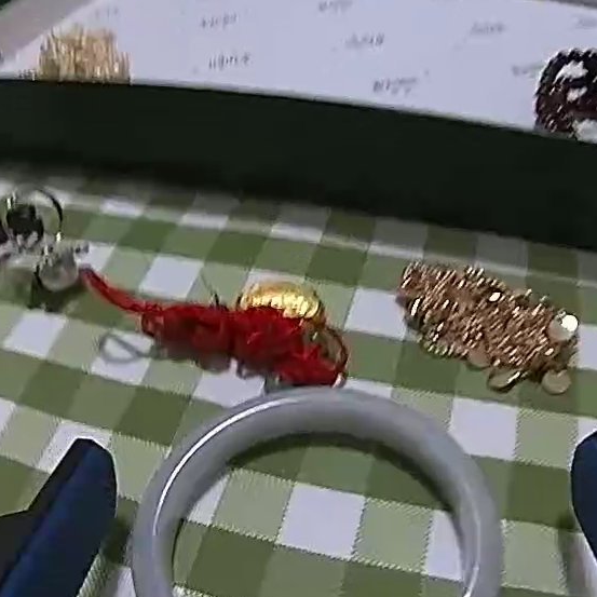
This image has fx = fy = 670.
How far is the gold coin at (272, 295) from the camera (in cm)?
17.4
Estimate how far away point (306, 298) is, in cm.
16.5
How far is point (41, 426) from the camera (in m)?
0.142
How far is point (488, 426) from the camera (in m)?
0.141
